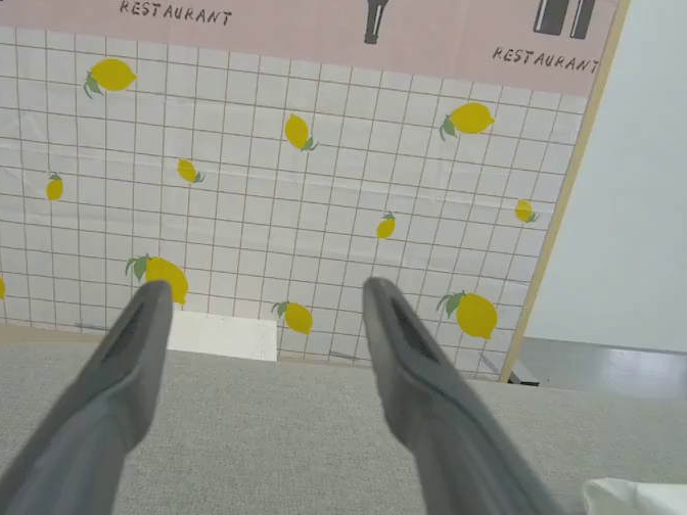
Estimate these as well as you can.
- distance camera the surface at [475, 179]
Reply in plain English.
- Approximately 91.8 cm.
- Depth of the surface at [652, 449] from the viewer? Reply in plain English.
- It's roughly 41.9 cm from the lens.
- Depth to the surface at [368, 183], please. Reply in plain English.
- Roughly 89.5 cm.
